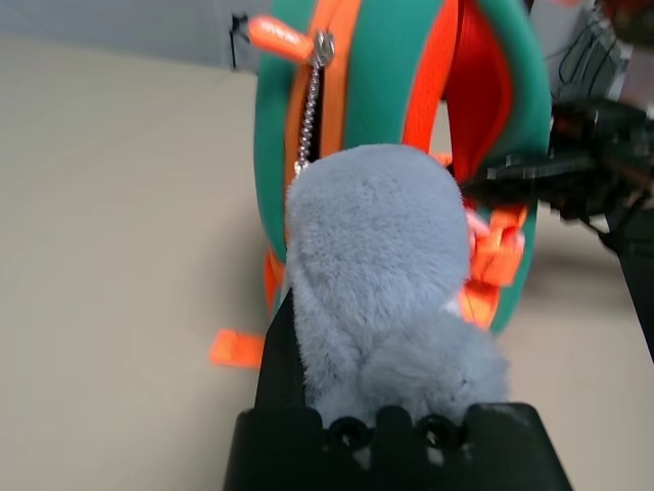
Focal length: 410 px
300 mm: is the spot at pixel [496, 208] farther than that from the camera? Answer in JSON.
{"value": false}
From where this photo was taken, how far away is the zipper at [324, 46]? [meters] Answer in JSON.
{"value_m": 0.162}
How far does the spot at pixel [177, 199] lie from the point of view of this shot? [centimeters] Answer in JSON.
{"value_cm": 42.1}
